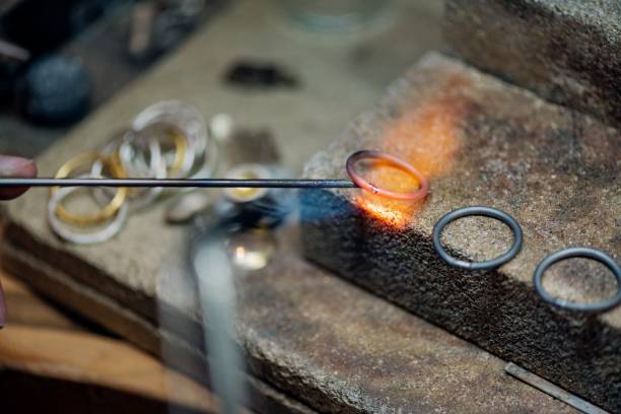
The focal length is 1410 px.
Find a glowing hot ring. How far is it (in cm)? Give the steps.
Position in the image: (390, 161)
Edges: (347, 160), (428, 191)
Apparent size = √((428 − 347)² + (191 − 160)²) = 87 px
Real size ≈ 2.1 cm
Depth = focal length × real size ÷ apparent size = 1410 × 2.1 ÷ 87 = 34.0 cm
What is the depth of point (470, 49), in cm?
37.4
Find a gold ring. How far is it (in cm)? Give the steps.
Position in the image: (112, 203)
Edges: (83, 225), (98, 153)
Apparent size = √((98 − 83)² + (225 − 153)²) = 74 px
Real size ≈ 2.0 cm
Depth = focal length × real size ÷ apparent size = 1410 × 2.0 ÷ 74 = 38.1 cm
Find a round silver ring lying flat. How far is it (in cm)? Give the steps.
Position in the image: (478, 213)
Edges: (433, 237), (522, 236)
Apparent size = √((522 − 433)² + (237 − 236)²) = 89 px
Real size ≈ 2.1 cm
Depth = focal length × real size ÷ apparent size = 1410 × 2.1 ÷ 89 = 33.3 cm
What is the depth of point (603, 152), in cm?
34.8
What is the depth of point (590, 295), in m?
0.313
